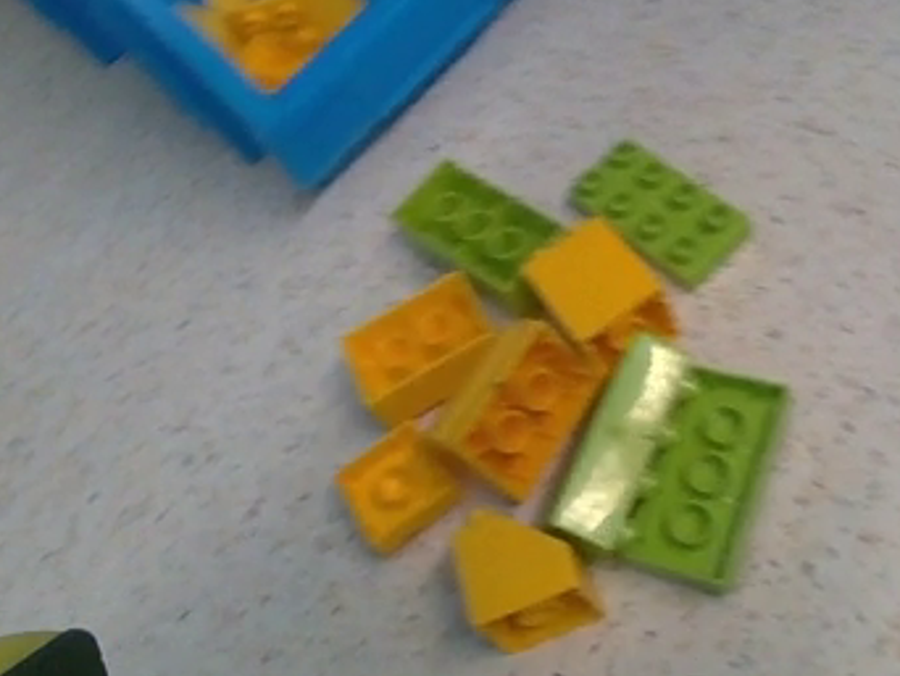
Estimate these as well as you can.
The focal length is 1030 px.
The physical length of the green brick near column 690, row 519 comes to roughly 6.4cm.
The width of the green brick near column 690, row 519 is 3.1cm.
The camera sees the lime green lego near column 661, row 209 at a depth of 35.8cm.
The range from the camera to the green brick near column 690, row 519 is 29.7cm.
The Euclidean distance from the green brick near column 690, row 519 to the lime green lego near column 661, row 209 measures 11.4cm.
